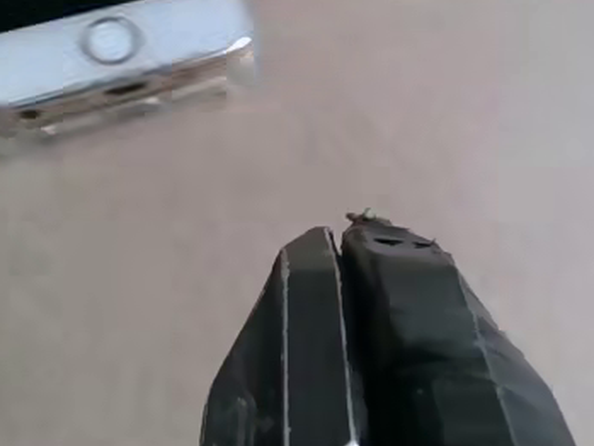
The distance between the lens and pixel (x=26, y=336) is 115 mm.
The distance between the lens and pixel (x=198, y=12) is 130 mm.
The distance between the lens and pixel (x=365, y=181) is 139 mm.
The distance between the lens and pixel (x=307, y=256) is 84 mm.
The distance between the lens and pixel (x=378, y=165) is 140 mm.
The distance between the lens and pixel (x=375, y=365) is 67 mm.
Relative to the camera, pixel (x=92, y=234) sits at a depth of 123 mm.
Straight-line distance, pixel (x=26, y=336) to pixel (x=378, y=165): 75 mm.
